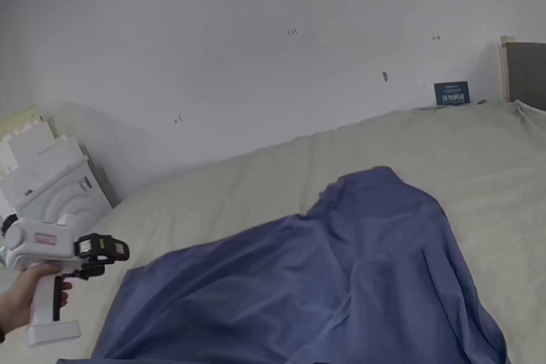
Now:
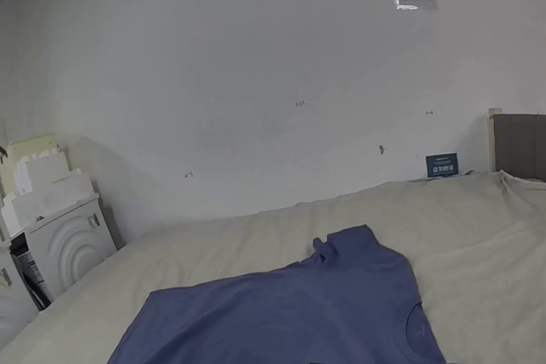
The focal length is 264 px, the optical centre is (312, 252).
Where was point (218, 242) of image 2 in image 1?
[211, 184]
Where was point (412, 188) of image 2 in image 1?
[420, 116]
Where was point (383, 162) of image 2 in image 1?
[387, 90]
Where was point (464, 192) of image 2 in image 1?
[478, 120]
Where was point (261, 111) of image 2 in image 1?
[250, 44]
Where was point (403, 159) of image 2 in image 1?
[409, 86]
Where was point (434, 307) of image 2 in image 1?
[457, 241]
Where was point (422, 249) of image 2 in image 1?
[437, 176]
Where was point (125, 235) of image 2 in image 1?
[119, 192]
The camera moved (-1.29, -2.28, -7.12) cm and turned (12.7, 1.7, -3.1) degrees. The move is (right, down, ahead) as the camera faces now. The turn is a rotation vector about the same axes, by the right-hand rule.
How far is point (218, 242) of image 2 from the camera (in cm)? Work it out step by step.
Match in image 1: (211, 184)
Lens distortion: too large to triangulate
Depth ≈ 92.2 cm
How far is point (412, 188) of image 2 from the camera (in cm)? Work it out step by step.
Match in image 1: (420, 116)
Lens distortion: too large to triangulate
Depth ≈ 103.8 cm
